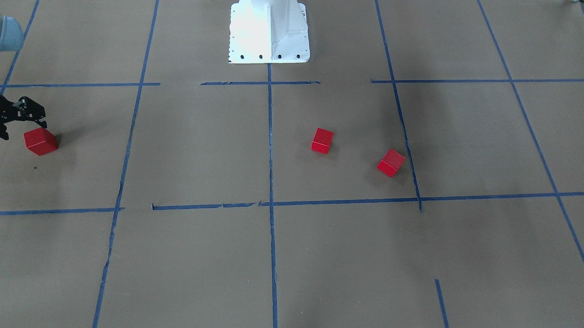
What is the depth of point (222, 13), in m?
1.116
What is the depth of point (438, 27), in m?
1.129
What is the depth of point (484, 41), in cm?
111.9
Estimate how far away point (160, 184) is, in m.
0.844
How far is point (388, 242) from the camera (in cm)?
80.9
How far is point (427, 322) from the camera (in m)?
0.728
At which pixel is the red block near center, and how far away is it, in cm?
(322, 141), 86.3 cm
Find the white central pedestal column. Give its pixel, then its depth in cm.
(261, 31), 99.6 cm
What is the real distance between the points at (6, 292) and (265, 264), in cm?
59.5
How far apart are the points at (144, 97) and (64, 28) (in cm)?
42.0
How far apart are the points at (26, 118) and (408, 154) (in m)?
0.985
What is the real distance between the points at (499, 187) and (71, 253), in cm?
113.3
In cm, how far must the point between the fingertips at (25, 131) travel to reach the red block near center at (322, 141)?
76.5
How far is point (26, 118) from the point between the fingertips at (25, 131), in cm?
7.7
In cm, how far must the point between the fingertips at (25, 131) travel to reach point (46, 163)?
9.7
